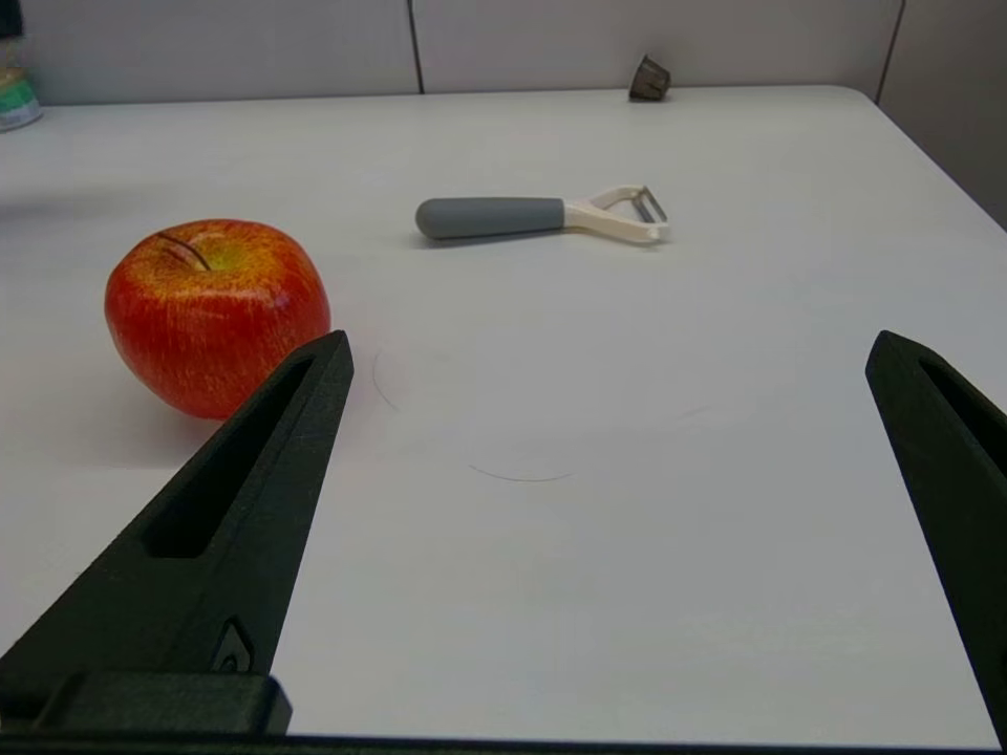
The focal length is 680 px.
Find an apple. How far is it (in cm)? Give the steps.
Pixel: (217, 316)
Endpoints: (133, 373), (291, 238)
Span in pixels = sqrt((291 - 133)^2 + (373 - 238)^2) = 208 px
Physical span: about 8.6 cm
Depth = focal length * physical span / span in pixels = 680 * 8.6 / 208 = 28.1 cm
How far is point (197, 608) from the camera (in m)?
0.07
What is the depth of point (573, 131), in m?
0.56
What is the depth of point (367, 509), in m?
0.28
